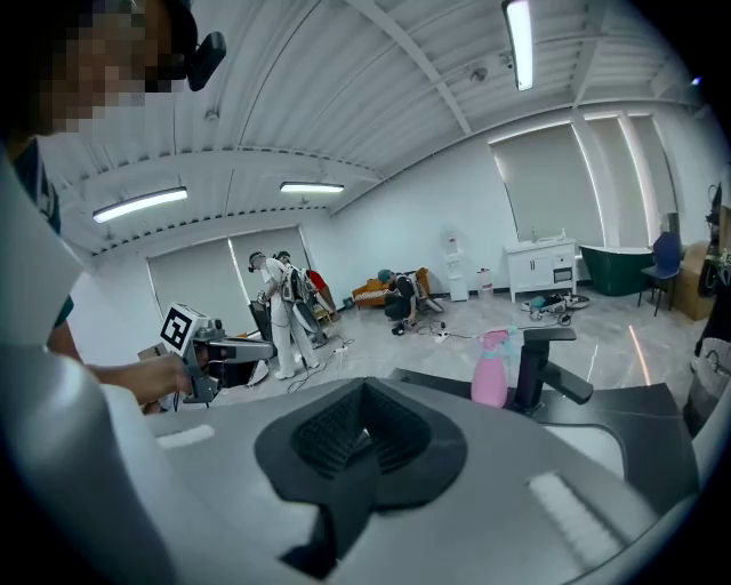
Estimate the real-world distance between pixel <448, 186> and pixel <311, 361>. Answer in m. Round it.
3.6 m

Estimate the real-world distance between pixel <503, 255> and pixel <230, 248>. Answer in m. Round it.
5.2 m

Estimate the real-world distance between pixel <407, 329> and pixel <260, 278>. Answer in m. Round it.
3.2 m

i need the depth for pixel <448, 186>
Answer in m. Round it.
2.6 m

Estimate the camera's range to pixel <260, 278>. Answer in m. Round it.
3.5 m

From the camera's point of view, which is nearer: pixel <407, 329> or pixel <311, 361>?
pixel <311, 361>

